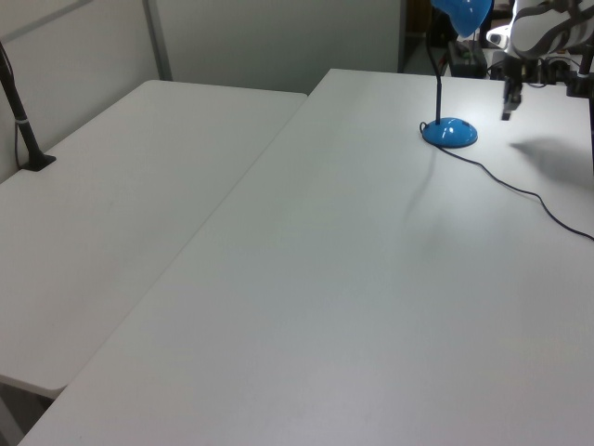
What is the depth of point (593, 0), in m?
0.994
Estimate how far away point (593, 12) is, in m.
1.003
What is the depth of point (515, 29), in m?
1.130
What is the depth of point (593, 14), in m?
1.010
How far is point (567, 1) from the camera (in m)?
1.032
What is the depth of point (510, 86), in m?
1.341
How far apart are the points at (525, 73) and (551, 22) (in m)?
0.232
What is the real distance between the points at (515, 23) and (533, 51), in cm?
6.7
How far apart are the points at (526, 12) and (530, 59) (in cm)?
9.2
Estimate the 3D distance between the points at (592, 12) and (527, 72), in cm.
28.8
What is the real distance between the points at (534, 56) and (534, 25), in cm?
6.3
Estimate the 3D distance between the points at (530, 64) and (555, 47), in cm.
15.3
